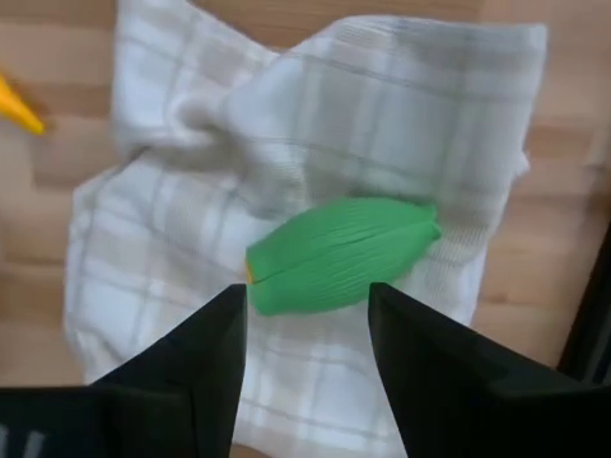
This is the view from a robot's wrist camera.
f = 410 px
Along the camera's viewing axis, point <264, 219> is 208 millimeters out.
The picture puts point <17, 364> at a depth of 260 millimeters.
Point <91, 135> sits 218 millimeters from the camera.
The real-world distance between point <17, 364> and point <91, 135> is approximately 166 millimeters.
Measured point to point, point <232, 260> and point <320, 169> are 63 millimeters apart.
Relative to the camera, point <364, 43> sits at a depth of 183 millimeters.
